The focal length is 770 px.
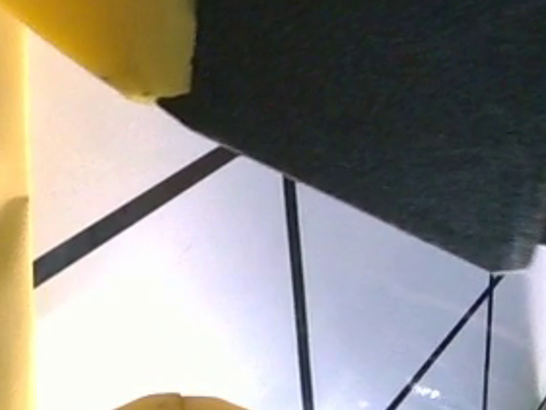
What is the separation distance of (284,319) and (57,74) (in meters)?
0.08

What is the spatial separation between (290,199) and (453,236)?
0.08 m

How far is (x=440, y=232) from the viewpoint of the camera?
6.8cm

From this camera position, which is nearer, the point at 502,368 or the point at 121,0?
the point at 121,0

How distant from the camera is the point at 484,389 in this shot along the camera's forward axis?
282 mm

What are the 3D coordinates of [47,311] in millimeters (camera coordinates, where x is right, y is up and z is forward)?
(-32, -15, 106)

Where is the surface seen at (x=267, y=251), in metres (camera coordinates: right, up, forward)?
(-0.001, -0.009, 0.148)

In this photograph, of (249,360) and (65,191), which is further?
(249,360)

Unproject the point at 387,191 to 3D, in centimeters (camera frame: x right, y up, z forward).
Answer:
(0.9, 0.1, 6.6)

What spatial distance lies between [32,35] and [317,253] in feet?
0.29

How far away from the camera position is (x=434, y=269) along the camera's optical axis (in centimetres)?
21.8

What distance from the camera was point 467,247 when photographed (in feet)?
0.23

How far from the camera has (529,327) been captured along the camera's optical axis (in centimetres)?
30.9

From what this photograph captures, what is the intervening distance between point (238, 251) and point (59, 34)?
0.263 feet

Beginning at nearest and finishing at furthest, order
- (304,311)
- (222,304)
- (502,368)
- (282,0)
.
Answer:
(282,0) < (222,304) < (304,311) < (502,368)

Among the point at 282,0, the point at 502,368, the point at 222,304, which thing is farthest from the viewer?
the point at 502,368

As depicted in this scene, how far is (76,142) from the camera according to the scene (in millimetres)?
103

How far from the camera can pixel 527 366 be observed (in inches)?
12.58

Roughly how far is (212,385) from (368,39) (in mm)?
98

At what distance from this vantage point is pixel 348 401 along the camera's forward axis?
0.635 feet

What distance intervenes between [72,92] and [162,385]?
0.06m

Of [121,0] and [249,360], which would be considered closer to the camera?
[121,0]

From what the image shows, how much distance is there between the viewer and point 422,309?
0.22m
